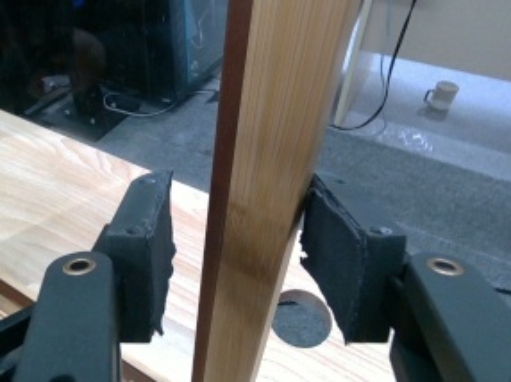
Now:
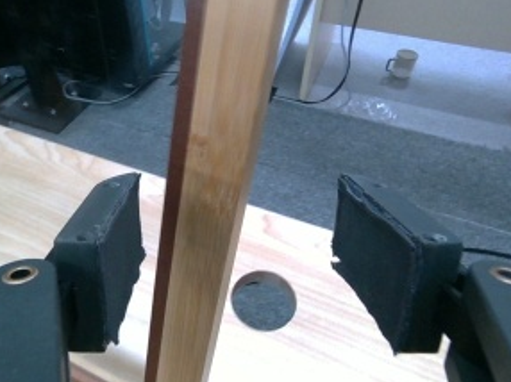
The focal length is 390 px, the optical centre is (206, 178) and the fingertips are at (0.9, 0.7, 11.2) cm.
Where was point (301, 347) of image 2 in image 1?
[334, 366]
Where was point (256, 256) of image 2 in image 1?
[294, 275]
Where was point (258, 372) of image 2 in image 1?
out of view
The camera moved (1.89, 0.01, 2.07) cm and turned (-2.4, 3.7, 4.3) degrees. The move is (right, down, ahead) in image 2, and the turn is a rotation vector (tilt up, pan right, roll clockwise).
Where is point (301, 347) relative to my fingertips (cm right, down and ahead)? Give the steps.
Match in image 1: (334, 366)
Lens distortion: small, but the shift is too small to rely on once the turn is undone
Depth ≈ 27.3 cm
Right of the camera = (x − centre x) × depth ÷ focal length = (301 − 206) × 27.3 ÷ 390 = 6.7 cm
Down from the camera = (y − centre y) × depth ÷ focal length = (347 − 178) × 27.3 ÷ 390 = 11.8 cm
From the fingertips = (right, down, depth) − fingertips = (6.7, 11.8, 27.3) − (0.9, 0.7, 11.2) = (5.8, 11.1, 16.1) cm
Would the fingertips close on that exact spot? no
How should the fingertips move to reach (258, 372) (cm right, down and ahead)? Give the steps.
Match in image 1: out of view, so can't triangulate
Depth ≈ 26.3 cm
Right of the camera = (x − centre x) × depth ÷ focal length = (258 − 206) × 26.3 ÷ 390 = 3.5 cm
Down from the camera = (y − centre y) × depth ÷ focal length = (372 − 178) × 26.3 ÷ 390 = 13.1 cm
From the fingertips = (right, down, depth) − fingertips = (3.5, 13.1, 26.3) − (0.9, 0.7, 11.2) = (2.6, 12.4, 15.1) cm
Would the fingertips close on that exact spot? no
